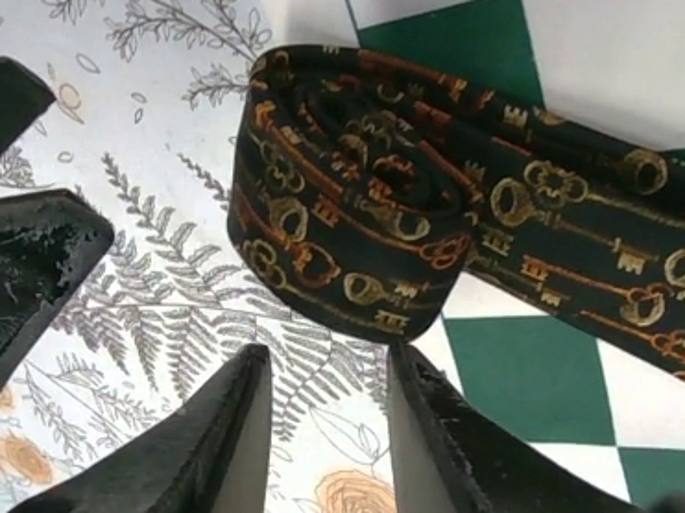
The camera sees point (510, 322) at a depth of 19.3 cm.
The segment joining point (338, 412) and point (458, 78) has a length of 11.3 cm.
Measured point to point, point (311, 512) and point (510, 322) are 11.7 cm apart.
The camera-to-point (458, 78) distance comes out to 16.7 cm.
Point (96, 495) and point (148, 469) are 1.0 cm apart.
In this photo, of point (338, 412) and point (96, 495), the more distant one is point (338, 412).
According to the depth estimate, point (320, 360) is 23.2 cm from the camera.
